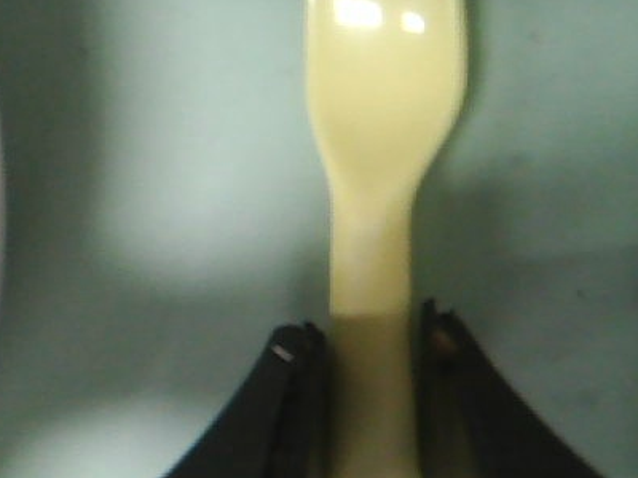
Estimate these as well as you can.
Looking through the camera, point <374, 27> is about 11.2 centimeters away.
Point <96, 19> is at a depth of 12.5 centimeters.
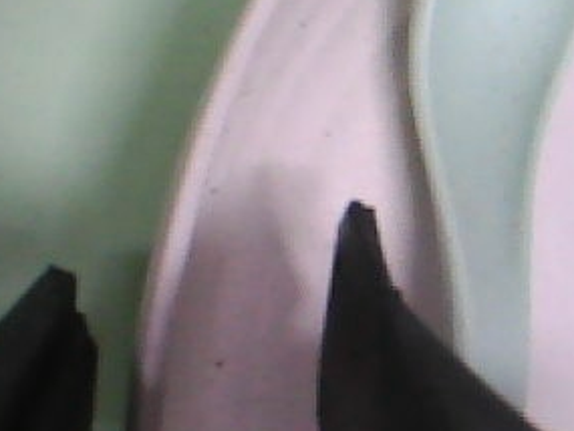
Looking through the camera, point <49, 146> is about 13.0 centimeters away.
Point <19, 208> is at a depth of 12.8 centimeters.
